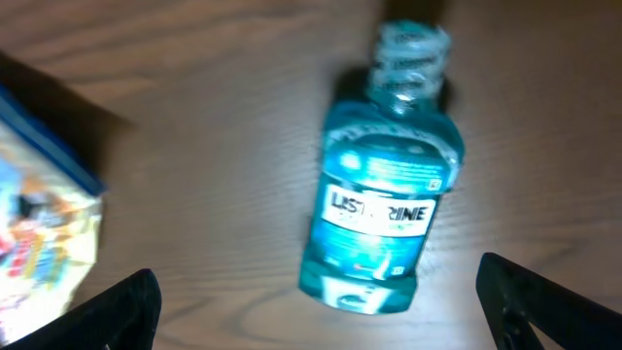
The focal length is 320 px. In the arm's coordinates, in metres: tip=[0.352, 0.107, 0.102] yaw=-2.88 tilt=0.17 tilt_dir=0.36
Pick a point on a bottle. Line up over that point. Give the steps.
Bottle: pixel (392, 145)
Going straight down, the gripper lands at: (333, 179)
Error right in the image ≈ 0.026 m
Error up in the image ≈ 0.021 m
Image right, in the arm's axes = (cos(yaw), sin(yaw)) = (cos(-2.88), sin(-2.88)) = (-0.966, -0.259)
Image up, in the arm's axes = (-sin(yaw), cos(yaw)) = (0.259, -0.966)
Move = error right * image right + error up * image up = 0.026 * (-0.966, -0.259) + 0.021 * (0.259, -0.966) = (-0.020, -0.027) m
New position = tip + move = (0.352, 0.107) + (-0.020, -0.027) = (0.332, 0.080) m
Length of the move = sqrt((-0.020)^2 + (-0.027)^2) = 0.034 m
Already lined up (within 0.02 m)? 0.034 >= 0.02, so no
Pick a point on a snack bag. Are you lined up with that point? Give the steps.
Snack bag: pixel (51, 191)
Going straight down, the gripper lands at: (333, 179)
Error right in the image ≈ -0.159 m
Error up in the image ≈ -0.012 m
Image right, in the arm's axes = (cos(yaw), sin(yaw)) = (cos(-2.88), sin(-2.88)) = (-0.966, -0.259)
Image up, in the arm's axes = (-sin(yaw), cos(yaw)) = (0.259, -0.966)
Move = error right * image right + error up * image up = -0.159 * (-0.966, -0.259) + (-0.012) * (0.259, -0.966) = (0.150, 0.053) m
New position = tip + move = (0.352, 0.107) + (0.150, 0.053) = (0.502, 0.160) m
Length of the move = sqrt(0.150^2 + 0.053^2) = 0.159 m
Lined up (within 0.02 m)? 0.159 >= 0.02, so no
